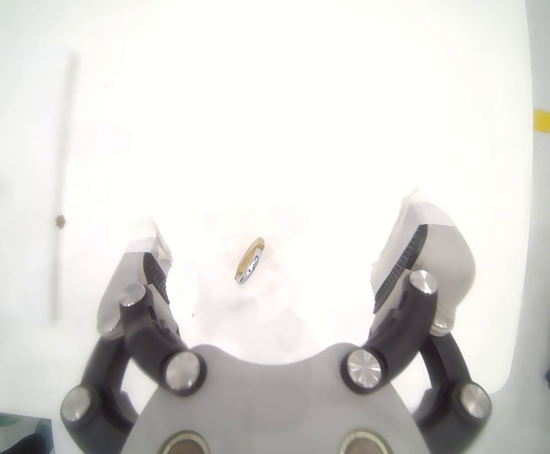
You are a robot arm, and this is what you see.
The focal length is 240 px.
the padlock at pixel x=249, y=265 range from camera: 27.3 cm
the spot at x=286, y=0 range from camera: 24.3 cm
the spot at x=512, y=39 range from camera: 26.7 cm
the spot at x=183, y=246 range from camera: 27.2 cm
